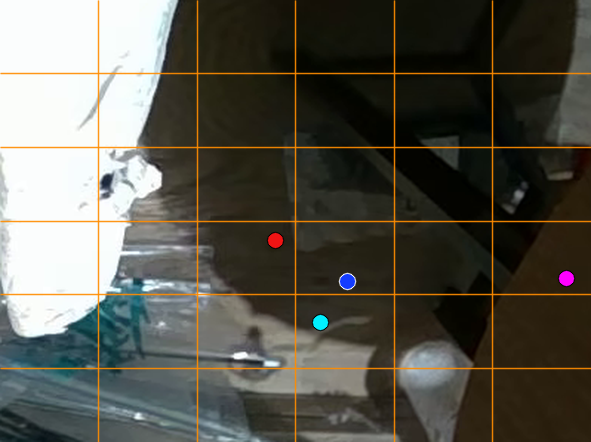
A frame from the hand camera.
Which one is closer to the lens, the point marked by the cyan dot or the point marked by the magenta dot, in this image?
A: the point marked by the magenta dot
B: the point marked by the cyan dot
A: the point marked by the magenta dot
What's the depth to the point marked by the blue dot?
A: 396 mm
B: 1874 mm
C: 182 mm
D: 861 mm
D: 861 mm
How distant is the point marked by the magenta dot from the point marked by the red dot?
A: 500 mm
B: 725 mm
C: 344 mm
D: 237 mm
A: 500 mm
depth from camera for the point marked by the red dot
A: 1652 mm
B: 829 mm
B: 829 mm
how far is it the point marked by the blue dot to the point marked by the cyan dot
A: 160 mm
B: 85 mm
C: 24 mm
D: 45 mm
D: 45 mm
